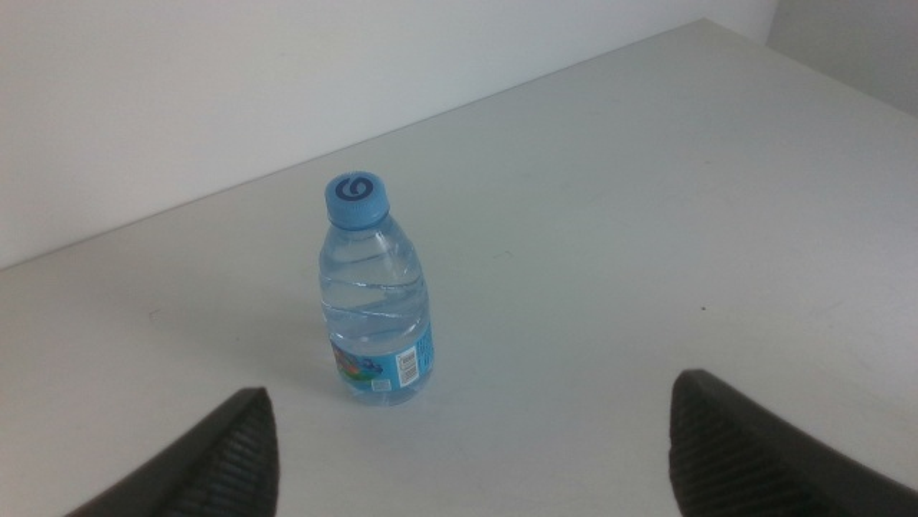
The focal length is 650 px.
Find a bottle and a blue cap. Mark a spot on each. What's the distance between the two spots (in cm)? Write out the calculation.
Bottle: at (375, 287), depth ≈ 35.6 cm
Blue cap: at (355, 191), depth ≈ 33.2 cm
Gap across the image ≈ 5.1 cm
Depth gap = 35.6 - 33.2 = 2.4 cm
Straight-line distance = sqrt(gap across the image^2 + depth gap^2) = sqrt(5.1^2 + 2.4^2) = 5.6 cm
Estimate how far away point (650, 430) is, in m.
0.407
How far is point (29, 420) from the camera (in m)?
0.430
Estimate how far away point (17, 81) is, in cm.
45.3
